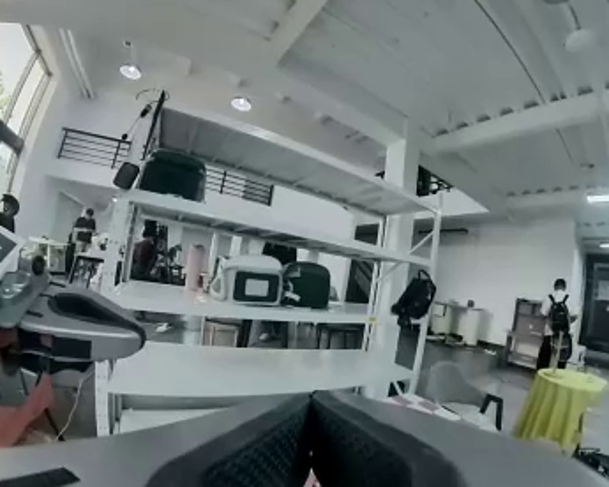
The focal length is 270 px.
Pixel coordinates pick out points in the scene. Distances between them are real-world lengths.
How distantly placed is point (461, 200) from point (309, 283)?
405.7 cm

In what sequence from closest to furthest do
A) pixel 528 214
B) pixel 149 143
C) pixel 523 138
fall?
1. pixel 149 143
2. pixel 523 138
3. pixel 528 214

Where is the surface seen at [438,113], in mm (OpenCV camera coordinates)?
(1280, -1271, 2279)

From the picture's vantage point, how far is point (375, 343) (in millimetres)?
2250

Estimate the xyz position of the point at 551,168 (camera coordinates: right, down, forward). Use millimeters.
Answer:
(2988, -962, 2470)

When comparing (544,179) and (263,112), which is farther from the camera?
(263,112)

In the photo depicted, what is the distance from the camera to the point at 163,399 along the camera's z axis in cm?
149.3

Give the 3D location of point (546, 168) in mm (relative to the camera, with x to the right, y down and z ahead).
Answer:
(2937, -964, 2514)

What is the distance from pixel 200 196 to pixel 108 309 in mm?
1086

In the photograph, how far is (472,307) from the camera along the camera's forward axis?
4.498 metres

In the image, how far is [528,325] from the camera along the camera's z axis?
12.150 ft

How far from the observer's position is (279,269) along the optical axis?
4.488 ft

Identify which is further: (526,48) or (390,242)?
(390,242)

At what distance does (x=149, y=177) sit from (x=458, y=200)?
4.752 m

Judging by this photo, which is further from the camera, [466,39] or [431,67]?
[431,67]

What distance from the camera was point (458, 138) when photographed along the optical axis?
2.388 m

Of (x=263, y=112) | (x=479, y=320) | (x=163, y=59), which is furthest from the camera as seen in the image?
(x=263, y=112)

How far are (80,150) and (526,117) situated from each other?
8.487m

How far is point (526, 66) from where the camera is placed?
1384 mm

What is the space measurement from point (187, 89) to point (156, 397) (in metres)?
7.105

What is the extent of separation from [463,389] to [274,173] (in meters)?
1.910

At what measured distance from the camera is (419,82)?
1.937 metres

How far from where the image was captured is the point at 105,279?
895 mm
